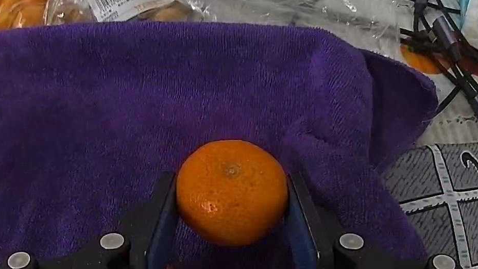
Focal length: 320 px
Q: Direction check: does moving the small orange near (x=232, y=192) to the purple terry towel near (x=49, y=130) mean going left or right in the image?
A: left
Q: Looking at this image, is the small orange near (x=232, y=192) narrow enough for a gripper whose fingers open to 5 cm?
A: yes
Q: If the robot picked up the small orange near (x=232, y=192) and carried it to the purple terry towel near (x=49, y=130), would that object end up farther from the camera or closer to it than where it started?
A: farther
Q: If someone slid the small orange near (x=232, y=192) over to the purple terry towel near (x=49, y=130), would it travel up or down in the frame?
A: up
